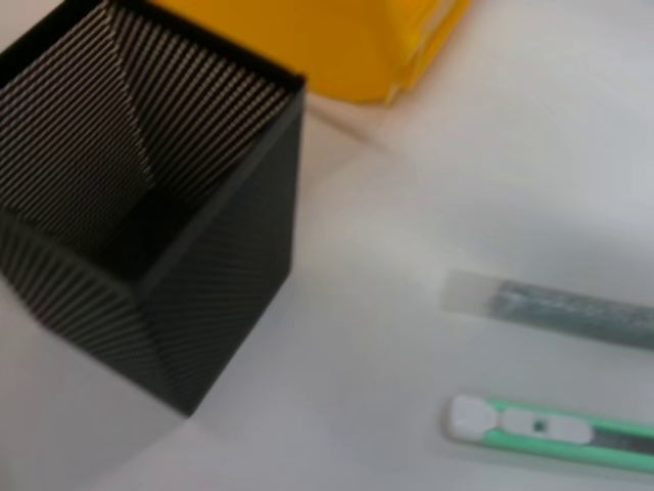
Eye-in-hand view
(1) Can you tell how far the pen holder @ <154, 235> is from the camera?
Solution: 0.257 meters
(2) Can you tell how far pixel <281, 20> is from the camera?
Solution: 0.277 meters
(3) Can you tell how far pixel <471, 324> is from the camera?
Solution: 0.253 meters
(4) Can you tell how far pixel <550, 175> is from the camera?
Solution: 0.291 meters
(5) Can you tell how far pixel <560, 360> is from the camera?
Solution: 0.249 meters
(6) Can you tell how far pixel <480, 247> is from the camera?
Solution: 0.271 meters
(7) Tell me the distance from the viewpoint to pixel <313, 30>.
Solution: 0.270 meters
